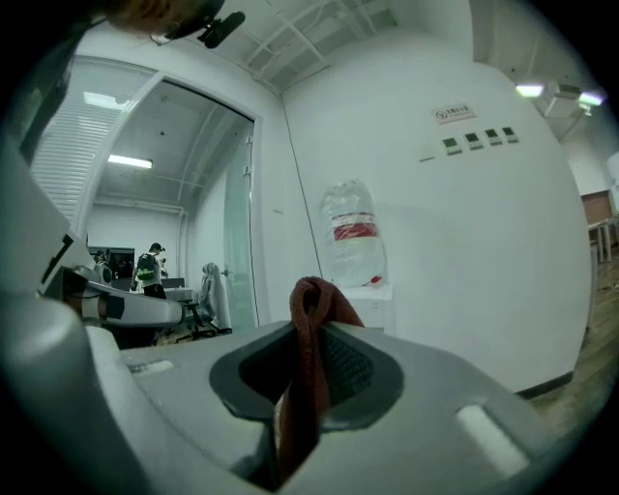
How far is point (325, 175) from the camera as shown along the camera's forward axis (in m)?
0.876

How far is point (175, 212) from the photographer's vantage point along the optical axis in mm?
3084

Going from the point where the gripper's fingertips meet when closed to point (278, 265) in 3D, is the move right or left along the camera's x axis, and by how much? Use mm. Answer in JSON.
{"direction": "left", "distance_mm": 207}

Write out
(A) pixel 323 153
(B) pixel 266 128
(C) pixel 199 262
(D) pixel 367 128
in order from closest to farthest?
(D) pixel 367 128 < (A) pixel 323 153 < (B) pixel 266 128 < (C) pixel 199 262

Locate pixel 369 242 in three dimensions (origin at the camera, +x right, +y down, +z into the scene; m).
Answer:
(0.223, -0.018, 0.512)

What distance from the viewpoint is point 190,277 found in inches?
128.90

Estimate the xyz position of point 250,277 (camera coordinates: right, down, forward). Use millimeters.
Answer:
(-359, 190, 847)

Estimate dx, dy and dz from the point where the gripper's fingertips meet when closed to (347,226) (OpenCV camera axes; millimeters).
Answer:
(149, -129, 419)

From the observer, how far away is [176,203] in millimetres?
2987

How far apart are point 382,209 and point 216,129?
2.941 metres

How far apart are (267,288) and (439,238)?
3.177ft

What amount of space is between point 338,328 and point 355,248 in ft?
1.470

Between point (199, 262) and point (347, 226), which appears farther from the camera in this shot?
point (199, 262)

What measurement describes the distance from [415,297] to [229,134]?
129.69 inches

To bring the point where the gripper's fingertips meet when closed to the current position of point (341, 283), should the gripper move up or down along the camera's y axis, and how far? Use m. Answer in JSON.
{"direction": "down", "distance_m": 0.091}

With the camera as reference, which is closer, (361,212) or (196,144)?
(361,212)

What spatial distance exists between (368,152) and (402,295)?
783 mm

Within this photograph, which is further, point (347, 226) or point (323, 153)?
point (323, 153)

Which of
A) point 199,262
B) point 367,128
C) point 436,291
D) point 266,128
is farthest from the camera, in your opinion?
point 199,262

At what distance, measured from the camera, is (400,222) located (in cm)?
61.7

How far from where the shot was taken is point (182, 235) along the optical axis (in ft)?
10.765

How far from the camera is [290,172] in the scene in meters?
1.063

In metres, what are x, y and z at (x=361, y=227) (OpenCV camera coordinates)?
(0.191, -0.072, 0.515)

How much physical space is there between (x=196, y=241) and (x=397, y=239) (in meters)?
3.765

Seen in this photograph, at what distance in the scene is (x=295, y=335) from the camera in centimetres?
8.5

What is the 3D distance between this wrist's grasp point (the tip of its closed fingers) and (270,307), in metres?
0.875

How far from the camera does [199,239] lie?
2677mm
